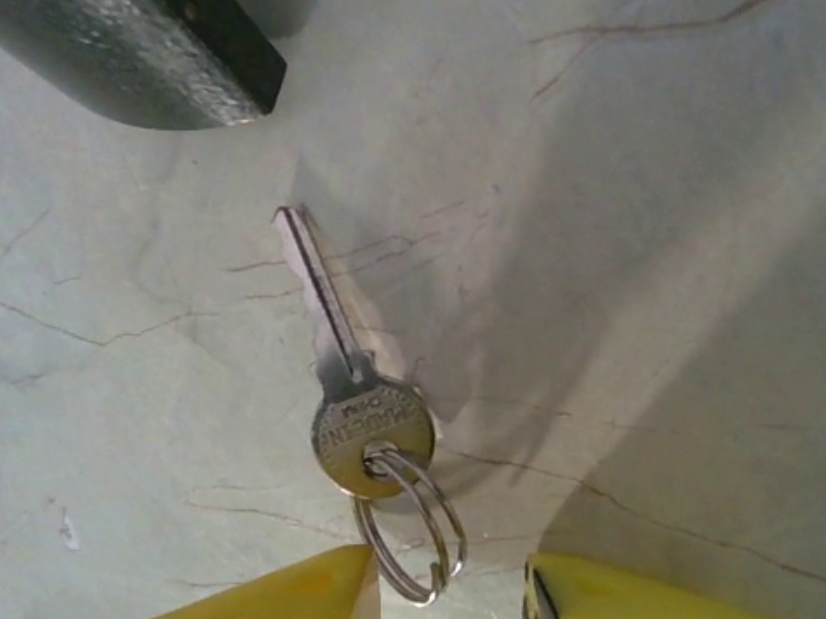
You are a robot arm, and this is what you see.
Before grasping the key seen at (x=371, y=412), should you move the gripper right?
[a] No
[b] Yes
[a] No
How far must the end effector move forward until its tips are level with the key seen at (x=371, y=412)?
0.3 in
